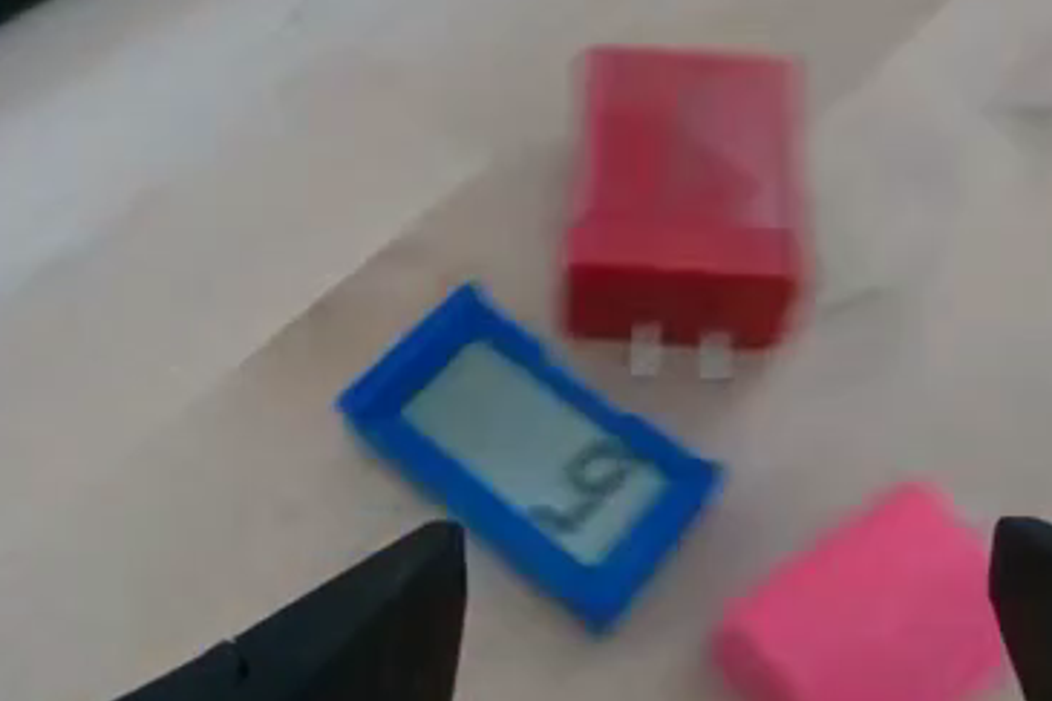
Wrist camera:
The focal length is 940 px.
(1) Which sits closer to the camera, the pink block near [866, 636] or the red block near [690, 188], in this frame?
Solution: pink block
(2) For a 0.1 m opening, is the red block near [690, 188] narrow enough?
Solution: yep
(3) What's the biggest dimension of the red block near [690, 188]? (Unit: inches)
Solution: 2.4
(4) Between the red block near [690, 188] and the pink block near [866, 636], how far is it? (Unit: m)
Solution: 0.087
